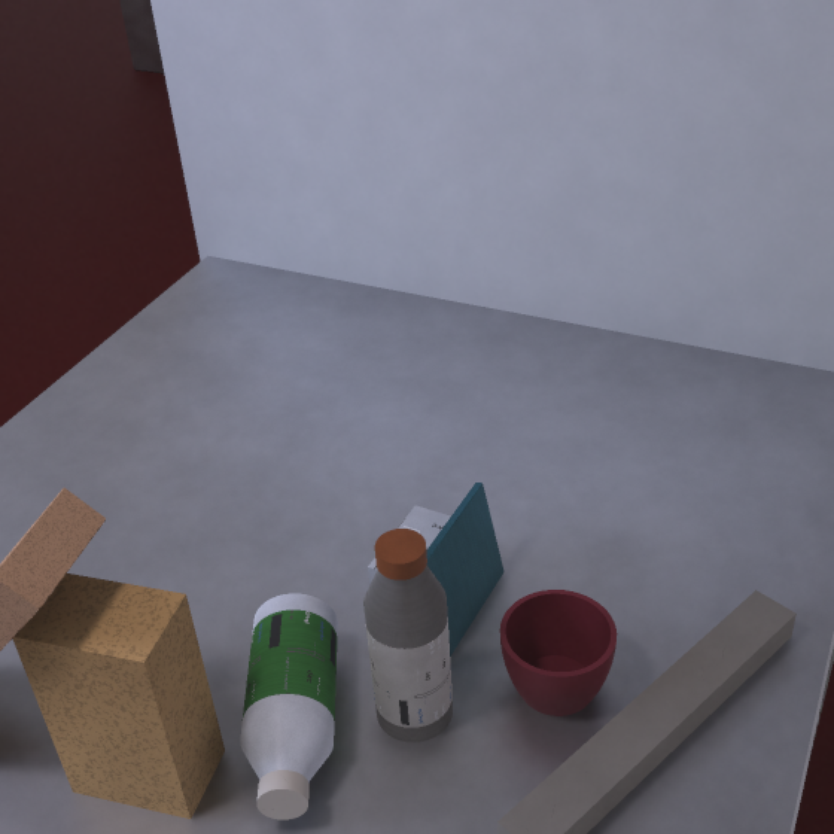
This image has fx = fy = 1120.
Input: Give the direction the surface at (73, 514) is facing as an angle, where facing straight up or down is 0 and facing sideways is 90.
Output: 42°
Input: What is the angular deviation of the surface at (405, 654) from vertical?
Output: 0°
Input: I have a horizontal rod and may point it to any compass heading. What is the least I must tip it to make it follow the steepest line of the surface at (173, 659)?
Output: 90°
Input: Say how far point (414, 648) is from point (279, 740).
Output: 3.8 in
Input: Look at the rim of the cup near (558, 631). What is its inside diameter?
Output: 2.6 in
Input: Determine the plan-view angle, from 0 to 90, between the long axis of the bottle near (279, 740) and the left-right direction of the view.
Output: 88°
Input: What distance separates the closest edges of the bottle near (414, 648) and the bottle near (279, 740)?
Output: 1.0 in
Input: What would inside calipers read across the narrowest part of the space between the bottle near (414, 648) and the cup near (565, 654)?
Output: 1.3 in
